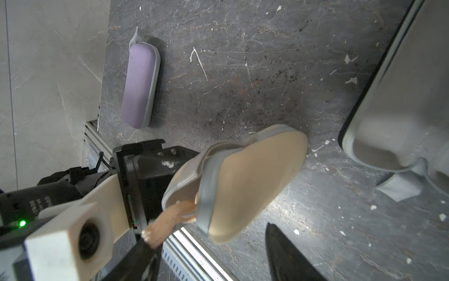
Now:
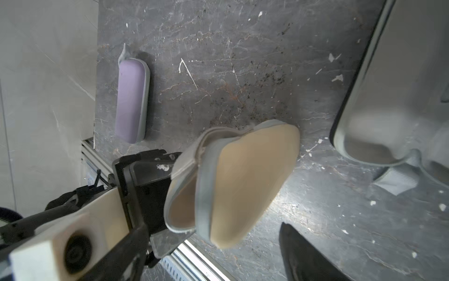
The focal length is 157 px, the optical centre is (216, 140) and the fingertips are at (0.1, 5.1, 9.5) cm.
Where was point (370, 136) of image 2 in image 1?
[378, 141]
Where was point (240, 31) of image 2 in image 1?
[256, 24]
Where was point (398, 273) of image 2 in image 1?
[390, 277]
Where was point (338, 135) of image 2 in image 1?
[347, 138]
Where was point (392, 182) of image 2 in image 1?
[396, 188]
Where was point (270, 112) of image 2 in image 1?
[280, 109]
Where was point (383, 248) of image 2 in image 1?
[379, 251]
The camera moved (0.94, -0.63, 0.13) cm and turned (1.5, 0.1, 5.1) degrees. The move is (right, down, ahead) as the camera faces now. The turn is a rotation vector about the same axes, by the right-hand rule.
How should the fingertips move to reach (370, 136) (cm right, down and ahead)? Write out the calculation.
Match in image 1: (378, 141)
Lens distortion: small
With the camera's turn undone = (378, 141) rotated by (-1.5, -0.1, -5.1) degrees = (377, 131)
Shift in x = 377 - 370 = 7 px, too small to triangulate
Depth by eye ≈ 18.0 cm
Right of the camera = (x - centre x) × depth / focal length = (370 - 216) × 18.0 / 157 = 17.7 cm
Down from the camera = (y - centre y) × depth / focal length = (136 - 140) × 18.0 / 157 = -0.5 cm
From the fingertips = (right, down, depth) - fingertips = (17.7, -0.5, 18.0) - (0.1, 5.1, 9.5) = (17.6, -5.6, 8.5) cm
Between the fingers? no
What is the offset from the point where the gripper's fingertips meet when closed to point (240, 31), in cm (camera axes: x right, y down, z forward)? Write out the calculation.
Match in image 1: (256, 24)
Lens distortion: small
With the camera's turn undone = (256, 24) rotated by (-1.5, -0.1, -5.1) degrees = (245, 27)
Shift in x = 245 - 240 = 5 px, too small to triangulate
Depth by eye ≈ 24.1 cm
Right of the camera ≈ 3.7 cm
Down from the camera ≈ -15.6 cm
From the fingertips = (right, down, depth) - fingertips = (3.7, -15.6, 24.1) - (0.1, 5.1, 9.5) = (3.6, -20.7, 14.6) cm
Between the fingers? no
